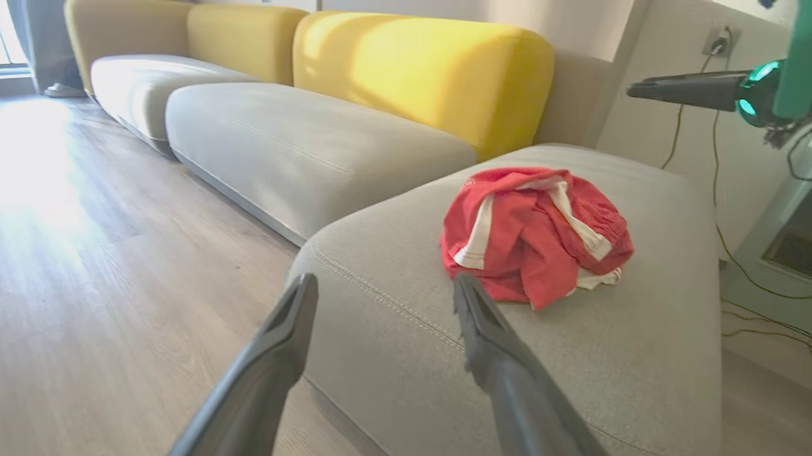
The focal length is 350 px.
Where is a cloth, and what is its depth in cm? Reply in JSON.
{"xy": [535, 229], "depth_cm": 37.2}
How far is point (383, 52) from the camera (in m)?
1.262
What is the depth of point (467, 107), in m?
1.105
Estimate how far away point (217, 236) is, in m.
1.069
